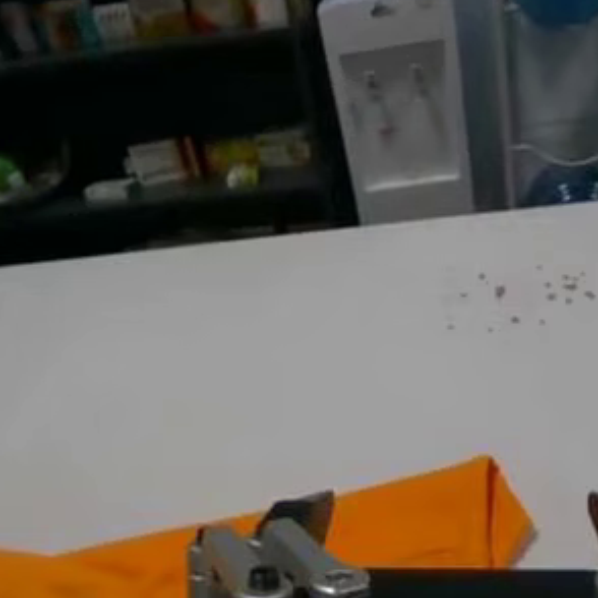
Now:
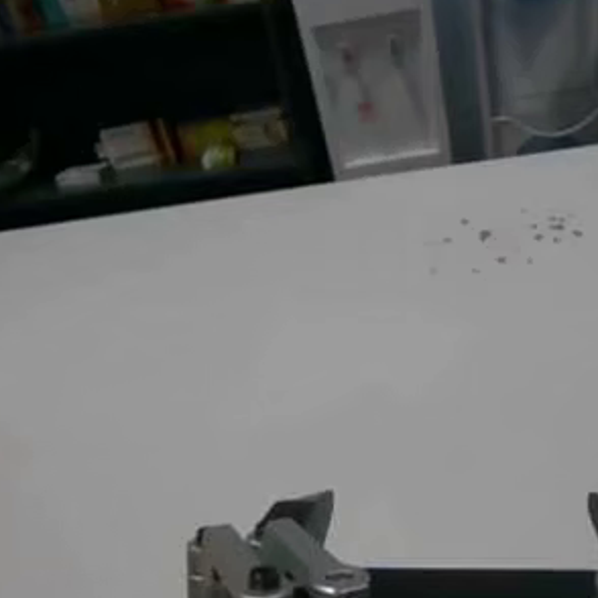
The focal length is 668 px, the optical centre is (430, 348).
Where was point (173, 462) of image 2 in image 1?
[195, 516]
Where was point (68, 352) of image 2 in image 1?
[97, 395]
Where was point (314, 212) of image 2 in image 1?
[335, 258]
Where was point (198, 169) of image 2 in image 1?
[222, 187]
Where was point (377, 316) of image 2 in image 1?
[393, 373]
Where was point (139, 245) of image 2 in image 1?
[166, 284]
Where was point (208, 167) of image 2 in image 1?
[232, 186]
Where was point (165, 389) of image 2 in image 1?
[189, 439]
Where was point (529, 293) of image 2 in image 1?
[541, 356]
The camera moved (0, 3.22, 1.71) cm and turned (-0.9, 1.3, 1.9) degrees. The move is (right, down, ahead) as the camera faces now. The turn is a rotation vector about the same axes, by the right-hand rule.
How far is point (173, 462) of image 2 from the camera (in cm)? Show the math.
Same point in image 1: (195, 516)
Lens distortion: small
Without the rotation = (195, 516) rotated by (0.9, -1.3, -1.9) degrees = (184, 514)
Parallax in y = 514 - 462 = 52 px
Pixels from centre = 514 - 348 = 166 px
Depth = (focal length * move down - pixels from centre * move ahead) / parallax = (668 * 3.22 - 166 * 1.71) / 52 = (2150.96 - 283.86) / 52 = 1867.1 / 52 = 35.9 cm
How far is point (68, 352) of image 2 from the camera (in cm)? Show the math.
Same point in image 1: (97, 395)
Lens distortion: small
Without the rotation = (97, 395) rotated by (0.9, -1.3, -1.9) degrees = (80, 396)
Parallax in y = 396 - 352 = 44 px
Pixels from centre = 396 - 348 = 48 px
Depth = (focal length * move down - pixels from centre * move ahead) / parallax = (668 * 3.22 - 48 * 1.71) / 44 = (2150.96 - 82.08) / 44 = 2068.88 / 44 = 47.0 cm
